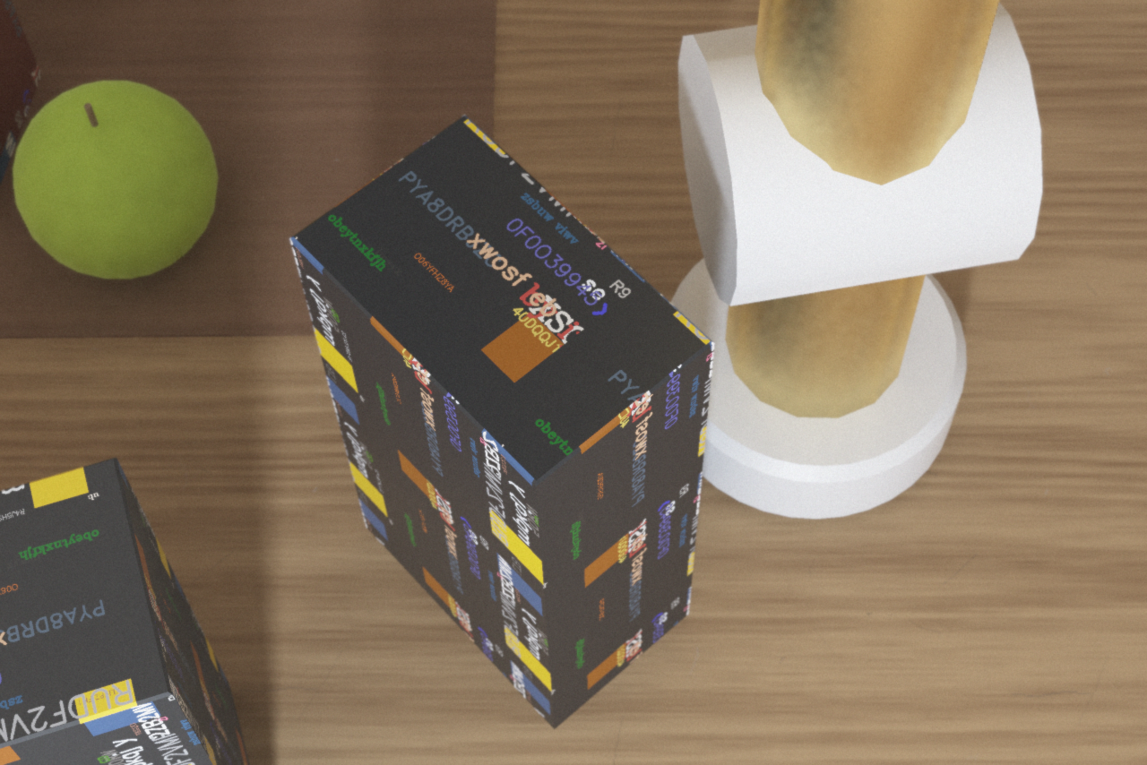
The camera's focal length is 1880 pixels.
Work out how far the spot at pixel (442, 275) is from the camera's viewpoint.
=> 47.8 centimeters
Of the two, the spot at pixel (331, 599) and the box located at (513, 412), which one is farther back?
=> the spot at pixel (331, 599)
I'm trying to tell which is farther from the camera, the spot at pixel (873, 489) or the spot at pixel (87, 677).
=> the spot at pixel (873, 489)
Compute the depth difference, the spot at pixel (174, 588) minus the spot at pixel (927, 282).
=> -12.2 centimeters
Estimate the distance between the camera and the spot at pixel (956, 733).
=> 59.9 centimeters
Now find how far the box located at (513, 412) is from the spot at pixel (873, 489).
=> 20.0 centimeters
